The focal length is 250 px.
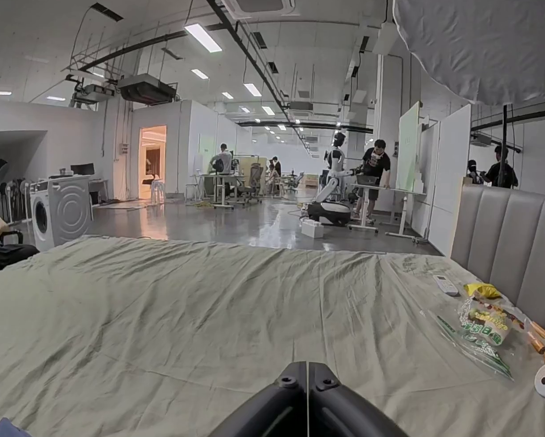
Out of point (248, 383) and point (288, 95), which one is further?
point (288, 95)

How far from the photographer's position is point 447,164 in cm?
256.1

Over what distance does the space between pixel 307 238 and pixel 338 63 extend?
607.6cm

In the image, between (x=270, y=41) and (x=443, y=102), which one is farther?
(x=270, y=41)

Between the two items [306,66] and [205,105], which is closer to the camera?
[306,66]

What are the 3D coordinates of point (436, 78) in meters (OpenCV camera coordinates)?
(0.761, -0.734, 0.952)

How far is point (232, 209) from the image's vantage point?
5625 mm

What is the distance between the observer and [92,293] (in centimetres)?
58.2

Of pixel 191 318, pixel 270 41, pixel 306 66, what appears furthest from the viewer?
pixel 306 66

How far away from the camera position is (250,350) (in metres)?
0.409

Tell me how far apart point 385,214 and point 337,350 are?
5430 millimetres

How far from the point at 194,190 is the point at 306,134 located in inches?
143.61

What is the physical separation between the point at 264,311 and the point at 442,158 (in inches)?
128.91

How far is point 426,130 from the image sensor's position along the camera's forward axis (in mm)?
3418

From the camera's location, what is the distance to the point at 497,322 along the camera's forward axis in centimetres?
34.5

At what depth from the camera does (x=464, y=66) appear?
0.791m

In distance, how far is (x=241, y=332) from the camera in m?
0.465

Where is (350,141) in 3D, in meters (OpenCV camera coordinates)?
(2.194, -2.297, 6.957)

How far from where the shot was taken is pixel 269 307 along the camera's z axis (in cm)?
56.1

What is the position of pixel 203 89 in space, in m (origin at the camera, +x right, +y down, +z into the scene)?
(-2.293, -4.129, 7.354)

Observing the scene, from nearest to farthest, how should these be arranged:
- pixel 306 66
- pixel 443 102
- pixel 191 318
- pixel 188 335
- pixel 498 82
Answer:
pixel 188 335
pixel 191 318
pixel 498 82
pixel 443 102
pixel 306 66

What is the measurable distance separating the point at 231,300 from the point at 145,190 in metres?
7.784

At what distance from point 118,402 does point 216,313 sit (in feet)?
0.976
